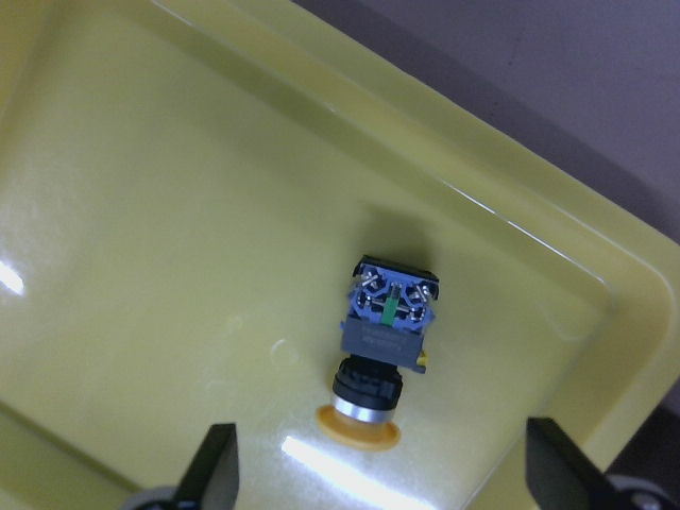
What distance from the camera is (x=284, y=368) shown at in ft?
0.77

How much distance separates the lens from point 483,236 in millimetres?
218

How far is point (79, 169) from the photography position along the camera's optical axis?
0.738 ft

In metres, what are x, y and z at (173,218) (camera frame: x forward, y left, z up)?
(0.226, 0.077, 0.017)

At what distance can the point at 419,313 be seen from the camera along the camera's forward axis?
0.629 ft

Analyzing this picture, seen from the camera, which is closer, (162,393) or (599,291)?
(599,291)

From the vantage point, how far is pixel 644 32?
7.95 inches

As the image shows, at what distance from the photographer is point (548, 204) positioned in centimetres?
18.7

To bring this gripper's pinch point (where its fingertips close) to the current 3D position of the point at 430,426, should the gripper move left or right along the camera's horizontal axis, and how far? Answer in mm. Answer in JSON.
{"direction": "right", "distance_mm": 30}

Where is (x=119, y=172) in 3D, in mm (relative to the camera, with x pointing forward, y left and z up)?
(224, 101, 37)

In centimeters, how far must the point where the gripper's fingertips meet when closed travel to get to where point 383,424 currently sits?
4.5

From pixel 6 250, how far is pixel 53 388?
0.233 ft

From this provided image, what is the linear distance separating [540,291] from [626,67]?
10.0cm

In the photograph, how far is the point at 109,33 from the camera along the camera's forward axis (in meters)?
0.21

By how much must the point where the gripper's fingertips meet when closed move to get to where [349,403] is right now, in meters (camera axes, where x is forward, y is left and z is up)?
(0.036, 0.009, -0.001)

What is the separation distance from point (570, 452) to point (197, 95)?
19.3 centimetres

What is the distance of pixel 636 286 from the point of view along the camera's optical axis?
20.1 cm

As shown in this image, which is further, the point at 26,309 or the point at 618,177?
the point at 26,309

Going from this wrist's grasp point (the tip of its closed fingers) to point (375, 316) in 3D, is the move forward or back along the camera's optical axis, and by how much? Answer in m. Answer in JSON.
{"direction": "forward", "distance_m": 0.032}

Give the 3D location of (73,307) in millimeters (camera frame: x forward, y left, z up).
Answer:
(236, 129, -25)

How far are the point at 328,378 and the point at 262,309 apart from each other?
4.5cm

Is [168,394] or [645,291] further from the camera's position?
[168,394]

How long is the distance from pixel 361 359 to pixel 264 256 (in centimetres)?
6.6

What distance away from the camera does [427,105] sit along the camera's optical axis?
18.2cm

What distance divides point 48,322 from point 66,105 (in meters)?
0.10
